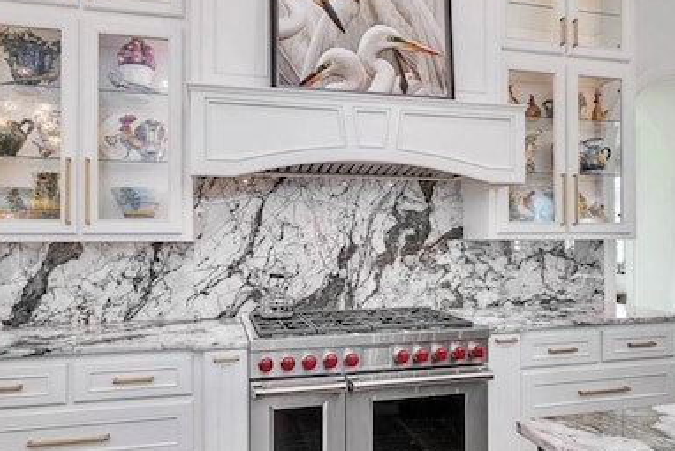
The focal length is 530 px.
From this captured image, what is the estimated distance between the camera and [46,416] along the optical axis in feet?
6.77

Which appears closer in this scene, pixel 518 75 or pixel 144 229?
pixel 144 229

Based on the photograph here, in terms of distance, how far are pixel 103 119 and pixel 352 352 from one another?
1599 millimetres

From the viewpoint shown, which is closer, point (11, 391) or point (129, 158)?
point (11, 391)

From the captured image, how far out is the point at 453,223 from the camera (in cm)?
324

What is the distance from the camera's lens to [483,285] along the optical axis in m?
3.28

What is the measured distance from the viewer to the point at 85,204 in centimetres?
239

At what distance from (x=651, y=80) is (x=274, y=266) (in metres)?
2.92

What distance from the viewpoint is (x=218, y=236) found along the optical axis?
2838 millimetres

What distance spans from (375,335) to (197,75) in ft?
4.72

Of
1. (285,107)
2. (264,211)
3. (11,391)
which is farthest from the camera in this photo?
(264,211)

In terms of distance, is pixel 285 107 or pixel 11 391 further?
pixel 285 107

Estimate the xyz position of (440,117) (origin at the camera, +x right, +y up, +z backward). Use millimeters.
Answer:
(515, 537, -2702)

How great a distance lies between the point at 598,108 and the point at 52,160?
9.98ft

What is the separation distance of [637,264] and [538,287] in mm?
2303

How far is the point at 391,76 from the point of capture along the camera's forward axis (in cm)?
266

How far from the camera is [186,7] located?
252 centimetres

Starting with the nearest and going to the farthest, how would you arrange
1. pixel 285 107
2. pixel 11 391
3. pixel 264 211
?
pixel 11 391 → pixel 285 107 → pixel 264 211

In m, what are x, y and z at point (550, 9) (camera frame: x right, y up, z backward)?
(1.23, 1.25, -3.16)

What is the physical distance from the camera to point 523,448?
2.69m

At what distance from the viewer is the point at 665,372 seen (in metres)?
2.97

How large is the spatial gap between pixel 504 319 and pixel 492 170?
2.57ft

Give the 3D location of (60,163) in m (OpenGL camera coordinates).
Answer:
(-1.26, 0.28, -2.39)
